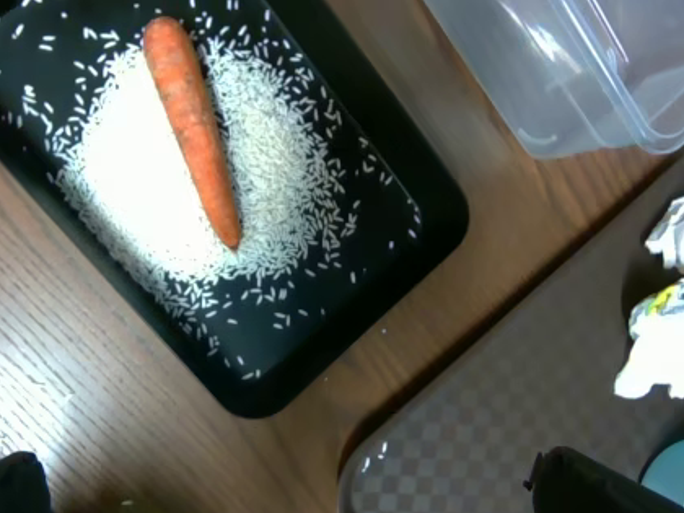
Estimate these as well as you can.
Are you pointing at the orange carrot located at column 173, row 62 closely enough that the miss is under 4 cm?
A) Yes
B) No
B)

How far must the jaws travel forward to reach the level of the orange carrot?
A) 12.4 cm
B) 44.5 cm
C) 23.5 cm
C)

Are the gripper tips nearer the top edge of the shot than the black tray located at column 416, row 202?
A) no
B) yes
A)

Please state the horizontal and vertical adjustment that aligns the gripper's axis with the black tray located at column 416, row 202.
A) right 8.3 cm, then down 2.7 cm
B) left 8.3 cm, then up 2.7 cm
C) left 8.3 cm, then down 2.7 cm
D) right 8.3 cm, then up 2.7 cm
A)

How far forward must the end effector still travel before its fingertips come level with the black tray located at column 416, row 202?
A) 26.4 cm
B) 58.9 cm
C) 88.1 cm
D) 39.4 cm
A)

